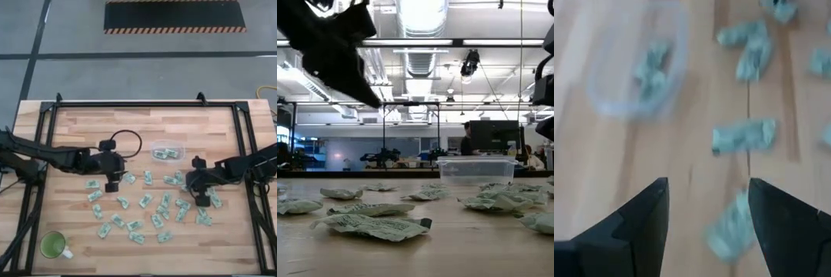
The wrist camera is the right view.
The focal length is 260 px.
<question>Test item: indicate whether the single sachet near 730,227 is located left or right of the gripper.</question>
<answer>Horizontally, the single sachet near 730,227 is offset from the gripper to the right.</answer>
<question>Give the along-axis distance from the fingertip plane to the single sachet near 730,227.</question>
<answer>To be level with the single sachet near 730,227, the gripper must still advance 8.2 cm.</answer>
